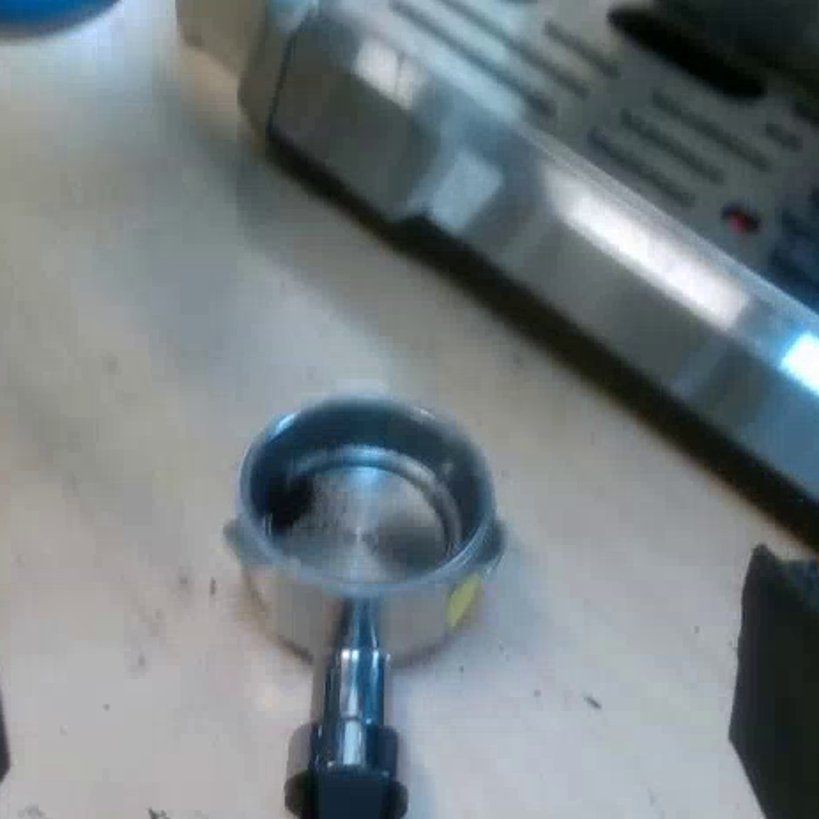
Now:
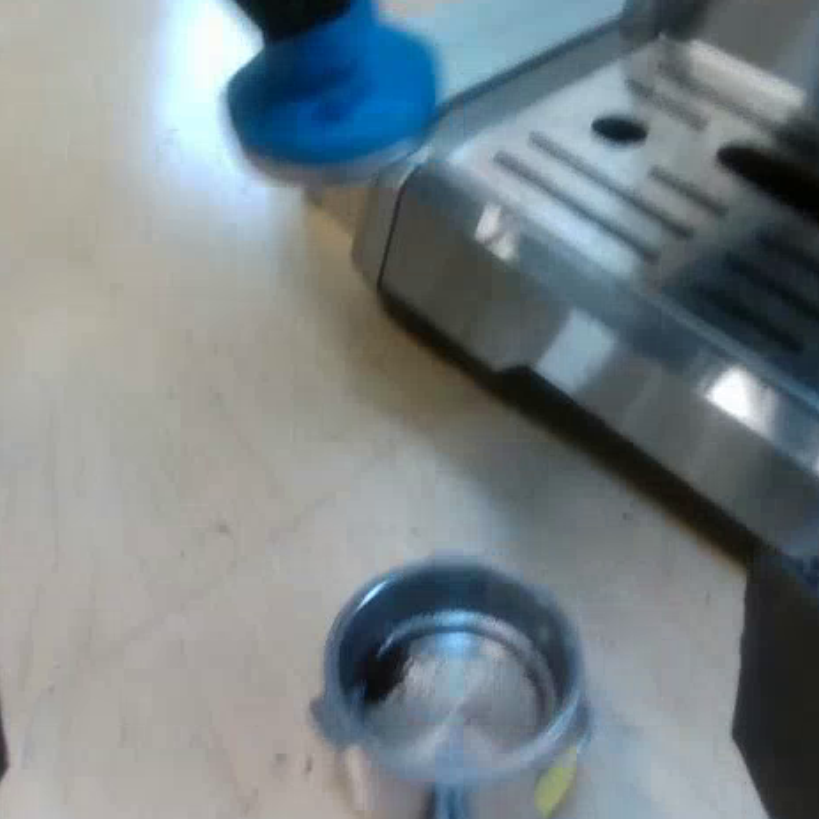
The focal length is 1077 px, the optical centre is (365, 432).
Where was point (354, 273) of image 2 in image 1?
[241, 116]
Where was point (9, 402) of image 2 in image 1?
out of view
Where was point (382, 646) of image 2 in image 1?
[289, 478]
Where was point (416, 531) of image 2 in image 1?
[312, 375]
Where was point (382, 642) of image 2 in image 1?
[289, 474]
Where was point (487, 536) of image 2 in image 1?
[381, 381]
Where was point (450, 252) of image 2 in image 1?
[341, 95]
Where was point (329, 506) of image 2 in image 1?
[223, 349]
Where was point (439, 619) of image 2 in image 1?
[344, 454]
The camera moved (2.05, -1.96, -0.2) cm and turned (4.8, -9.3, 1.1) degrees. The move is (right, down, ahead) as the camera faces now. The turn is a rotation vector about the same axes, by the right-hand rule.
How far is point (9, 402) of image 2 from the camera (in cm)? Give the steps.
Match in image 1: out of view, so can't triangulate
Depth by eye ≈ 35.5 cm
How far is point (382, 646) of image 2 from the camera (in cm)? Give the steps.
Match in image 1: (289, 478)
Lens distortion: small
Without the rotation = (289, 478) rotated by (-4.8, 9.3, -1.1) degrees = (466, 569)
Shift in x = 466 - 382 = 84 px
Pixels from centre = 466 - 365 = 101 px
Depth = (focal length * move right - pixels from centre * move ahead) / shift = (1077 * 2.05 - 101 * (-0.2)) / 84 = (2207.85 - (-20.2)) / 84 = 2228.05 / 84 = 26.5 cm
